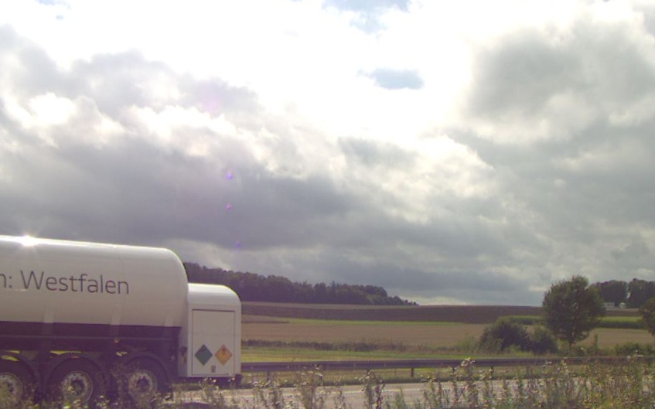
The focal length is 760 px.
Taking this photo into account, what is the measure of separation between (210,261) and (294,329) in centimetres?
236

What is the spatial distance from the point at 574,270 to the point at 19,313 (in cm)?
6821

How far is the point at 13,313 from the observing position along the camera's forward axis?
1345cm

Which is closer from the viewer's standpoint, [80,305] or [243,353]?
[80,305]

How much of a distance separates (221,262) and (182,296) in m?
1.29

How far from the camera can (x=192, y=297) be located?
15368 millimetres

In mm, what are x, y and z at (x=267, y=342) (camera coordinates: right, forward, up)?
(-1323, 16180, -2837)

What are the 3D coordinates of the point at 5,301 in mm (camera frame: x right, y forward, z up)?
(-5812, 13143, -1657)

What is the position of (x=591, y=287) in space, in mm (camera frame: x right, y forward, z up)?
(24212, 73281, -7595)

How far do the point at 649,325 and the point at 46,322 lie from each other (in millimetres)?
71828

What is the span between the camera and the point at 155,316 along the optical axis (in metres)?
15.0

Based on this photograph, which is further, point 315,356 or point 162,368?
point 315,356

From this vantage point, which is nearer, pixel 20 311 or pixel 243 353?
pixel 20 311

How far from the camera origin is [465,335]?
7682 centimetres

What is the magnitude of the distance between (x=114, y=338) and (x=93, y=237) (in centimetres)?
197

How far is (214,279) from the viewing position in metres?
15.7

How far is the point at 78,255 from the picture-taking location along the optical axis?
46.5 ft

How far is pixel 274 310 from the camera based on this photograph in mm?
16384

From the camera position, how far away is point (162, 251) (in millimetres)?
15426

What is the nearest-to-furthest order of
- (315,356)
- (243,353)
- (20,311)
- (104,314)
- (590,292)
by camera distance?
1. (20,311)
2. (104,314)
3. (243,353)
4. (315,356)
5. (590,292)

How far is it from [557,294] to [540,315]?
3.16m

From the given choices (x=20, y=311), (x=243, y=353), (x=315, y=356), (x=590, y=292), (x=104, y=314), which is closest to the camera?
(x=20, y=311)

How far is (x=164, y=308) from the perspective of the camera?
15037 millimetres
